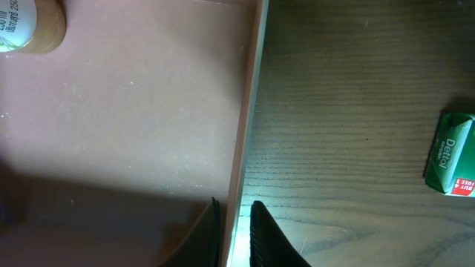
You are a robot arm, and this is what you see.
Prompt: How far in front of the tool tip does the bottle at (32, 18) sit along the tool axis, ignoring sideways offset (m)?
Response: 0.082 m more.

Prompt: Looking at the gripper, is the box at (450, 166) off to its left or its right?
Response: Right!

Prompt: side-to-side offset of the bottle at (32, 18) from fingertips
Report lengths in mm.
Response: Should be 119 mm to the left.

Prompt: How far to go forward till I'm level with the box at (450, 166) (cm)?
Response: I'd say 6.6 cm.

